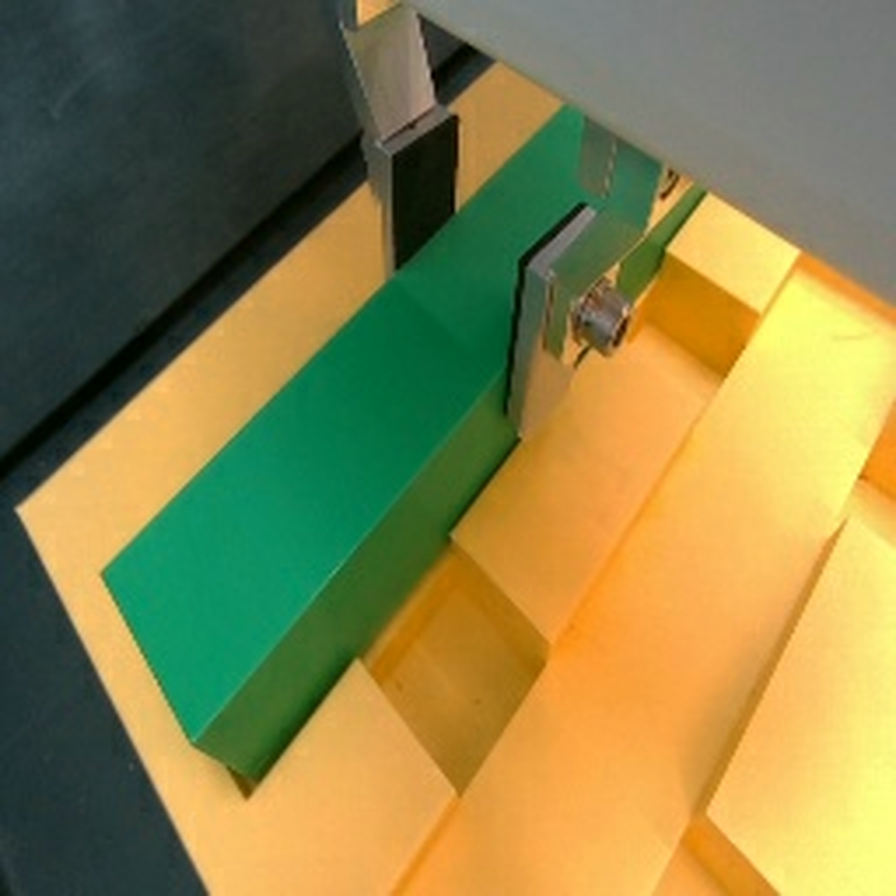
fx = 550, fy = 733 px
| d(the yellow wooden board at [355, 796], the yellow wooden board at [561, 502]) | 7 cm. |
